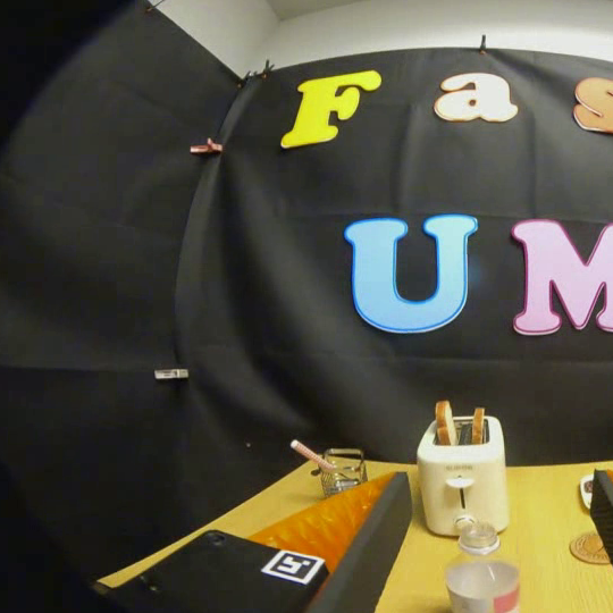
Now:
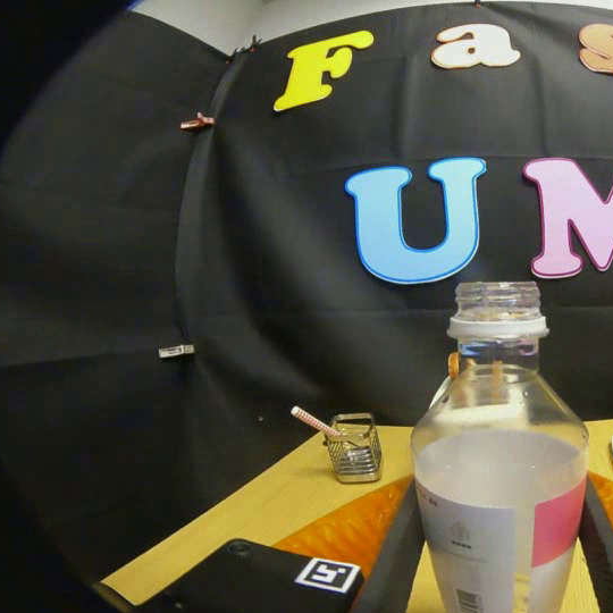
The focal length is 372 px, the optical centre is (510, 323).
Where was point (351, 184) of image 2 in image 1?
[350, 232]
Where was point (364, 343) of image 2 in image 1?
[354, 384]
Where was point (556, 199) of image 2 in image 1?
[541, 260]
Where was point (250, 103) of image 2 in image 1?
[258, 135]
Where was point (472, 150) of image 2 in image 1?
[466, 207]
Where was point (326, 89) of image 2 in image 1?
[332, 130]
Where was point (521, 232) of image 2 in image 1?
[506, 290]
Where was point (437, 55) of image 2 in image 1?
[440, 105]
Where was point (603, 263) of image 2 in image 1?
[580, 322]
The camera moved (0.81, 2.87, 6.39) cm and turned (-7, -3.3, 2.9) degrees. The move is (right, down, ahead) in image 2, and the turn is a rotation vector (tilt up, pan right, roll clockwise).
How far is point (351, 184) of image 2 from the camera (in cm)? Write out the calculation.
In image 1: (350, 232)
Lens distortion: too large to triangulate
Depth by eye ≈ 71.6 cm
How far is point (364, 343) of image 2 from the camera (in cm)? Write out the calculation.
In image 1: (354, 384)
Lens distortion: too large to triangulate
Depth by eye ≈ 74.0 cm
